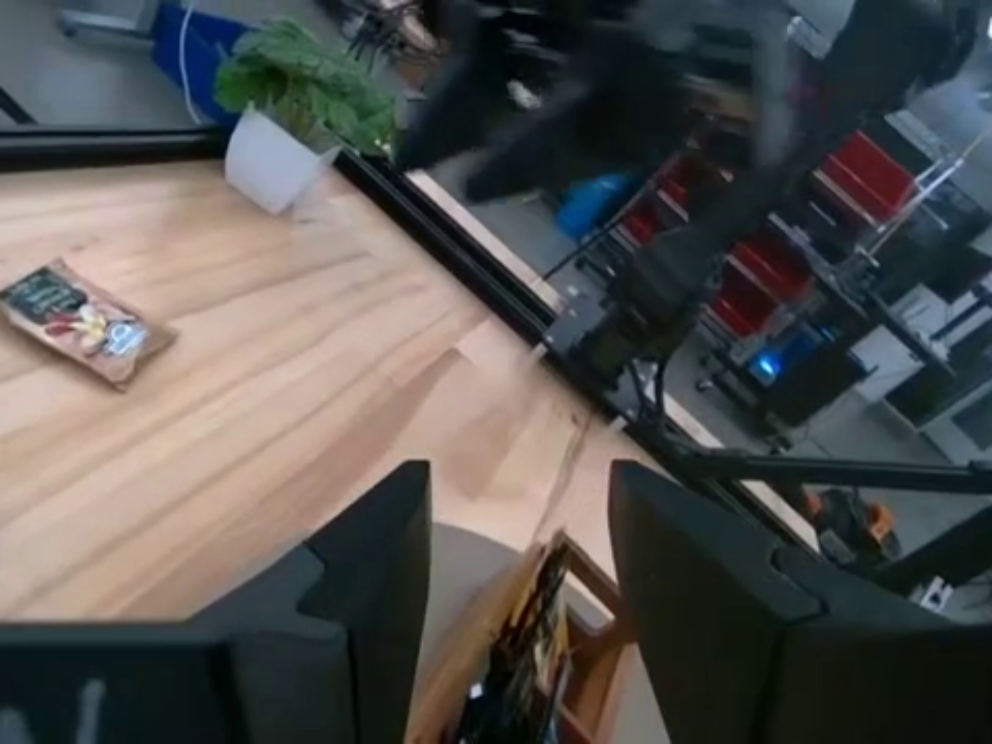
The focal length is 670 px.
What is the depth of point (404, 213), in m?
0.694
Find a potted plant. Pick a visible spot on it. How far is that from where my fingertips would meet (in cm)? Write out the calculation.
Where the fingertips would meet: pixel (524, 495), depth ≈ 11.0 cm
Potted plant: pixel (292, 104), depth ≈ 49.1 cm
Ahead = object depth − fingertip depth = 49.1 − 11.0 = 38.1 cm
Right of the fingertips ≈ -13.5 cm
Down from the fingertips ≈ -22.1 cm
Total distance = √(ahead² + right² + down²) = √(38.1² + (-13.5)² + (-22.1)²) = 46.1 cm
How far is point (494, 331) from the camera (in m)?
0.657
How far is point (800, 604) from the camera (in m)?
0.060
